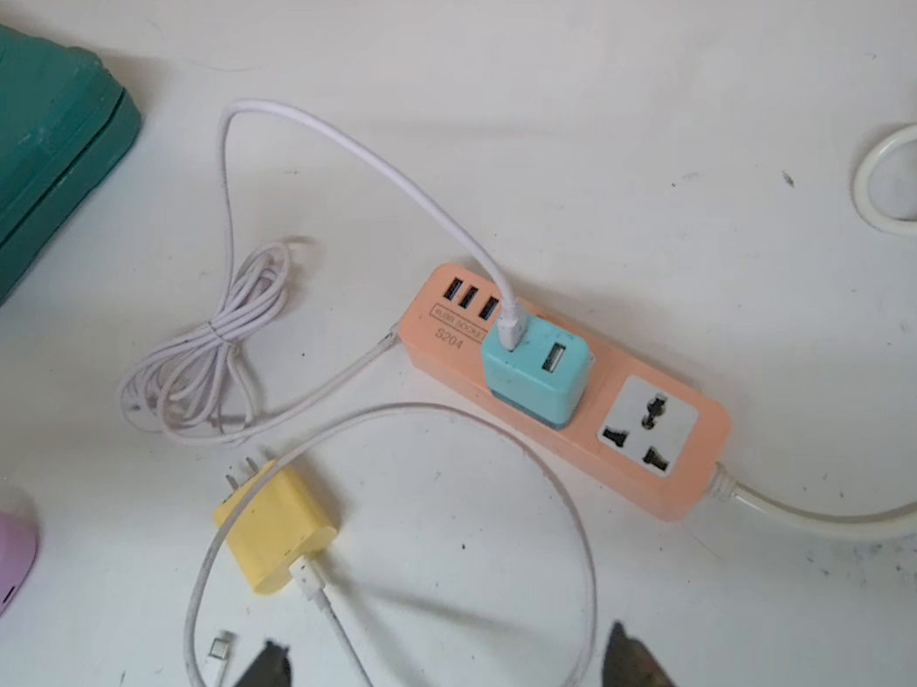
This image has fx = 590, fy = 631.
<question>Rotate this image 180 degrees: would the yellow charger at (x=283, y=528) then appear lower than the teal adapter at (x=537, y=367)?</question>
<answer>no</answer>
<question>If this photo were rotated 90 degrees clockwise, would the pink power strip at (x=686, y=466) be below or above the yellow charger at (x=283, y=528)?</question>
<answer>below</answer>
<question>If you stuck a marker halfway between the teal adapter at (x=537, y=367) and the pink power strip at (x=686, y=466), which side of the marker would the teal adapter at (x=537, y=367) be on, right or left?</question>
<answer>left</answer>
